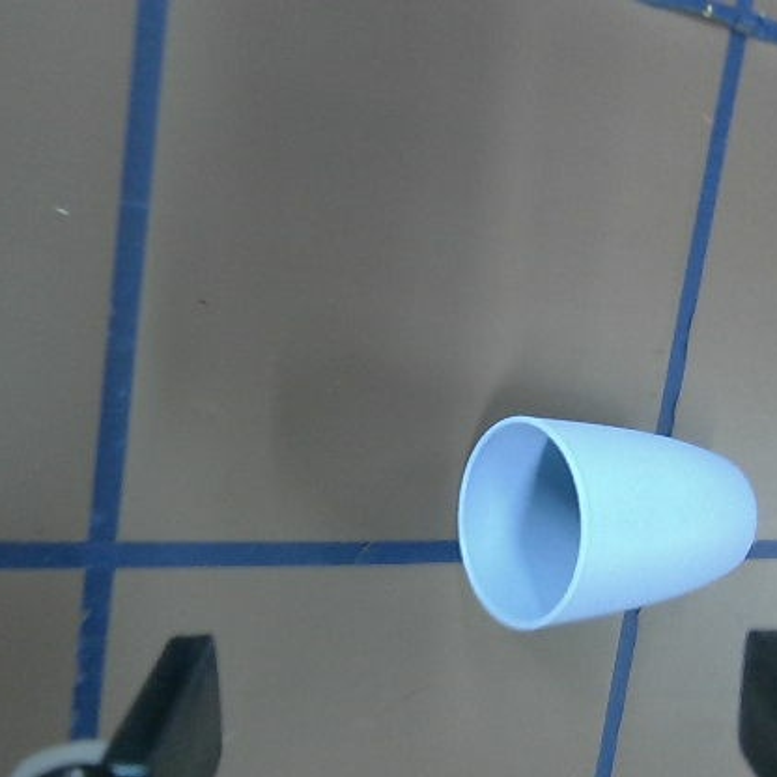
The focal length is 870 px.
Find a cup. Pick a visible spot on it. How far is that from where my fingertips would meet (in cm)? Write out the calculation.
Where the fingertips would meet: at (477, 657), depth ≈ 15.9 cm
Cup: at (589, 522), depth ≈ 29.7 cm
Ahead = object depth − fingertip depth = 29.7 − 15.9 = 13.8 cm
Right of the fingertips ≈ 4.8 cm
Down from the fingertips ≈ -1.3 cm
Distance = √(ahead² + right² + down²) = √(13.8² + 4.8² + (-1.3)²) = 14.7 cm
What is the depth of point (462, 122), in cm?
33.4
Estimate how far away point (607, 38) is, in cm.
35.3
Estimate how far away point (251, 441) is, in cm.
32.2
